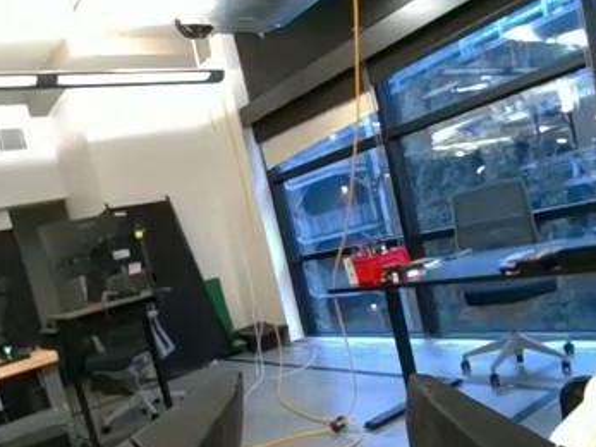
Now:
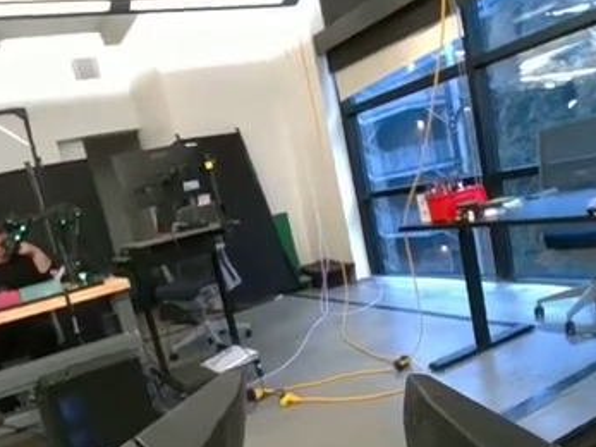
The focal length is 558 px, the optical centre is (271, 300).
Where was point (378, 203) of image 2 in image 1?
[308, 265]
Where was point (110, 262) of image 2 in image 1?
[37, 334]
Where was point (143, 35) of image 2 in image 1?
[71, 107]
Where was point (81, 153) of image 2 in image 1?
[6, 224]
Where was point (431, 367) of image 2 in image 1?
[367, 426]
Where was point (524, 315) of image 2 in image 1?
[452, 369]
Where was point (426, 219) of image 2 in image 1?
[354, 281]
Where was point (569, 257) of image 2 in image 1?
[489, 311]
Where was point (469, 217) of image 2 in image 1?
[394, 278]
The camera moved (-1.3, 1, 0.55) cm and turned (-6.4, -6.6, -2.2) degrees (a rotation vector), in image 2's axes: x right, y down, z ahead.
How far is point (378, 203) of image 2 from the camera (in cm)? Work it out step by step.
In image 1: (308, 265)
Lens distortion: small
Without the rotation = (308, 265) rotated by (6.4, 6.6, 2.2) degrees = (377, 203)
Parallax in x = 377 − 378 = -1 px, too small to triangulate
Depth ≈ 507.2 cm
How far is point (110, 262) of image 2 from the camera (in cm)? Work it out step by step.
In image 1: (37, 334)
Lens distortion: small
Without the rotation = (37, 334) rotated by (6.4, 6.6, 2.2) degrees = (109, 264)
Parallax in y = 264 − 262 = 2 px, too small to triangulate
Depth ≈ 318.8 cm
